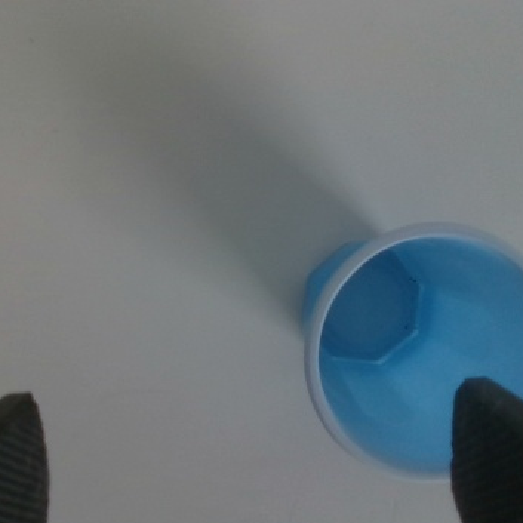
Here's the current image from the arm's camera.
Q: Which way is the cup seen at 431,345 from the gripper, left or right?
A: right
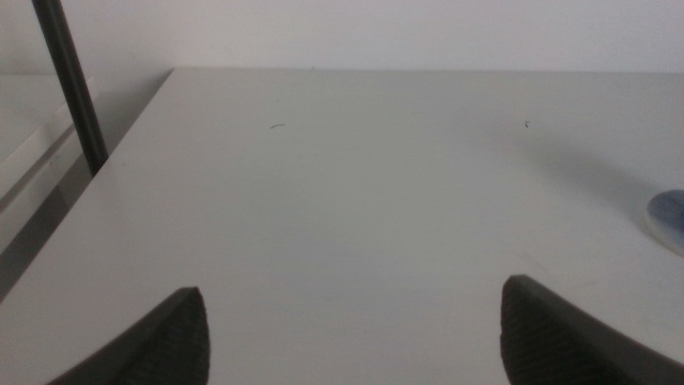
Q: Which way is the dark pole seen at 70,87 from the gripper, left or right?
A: left
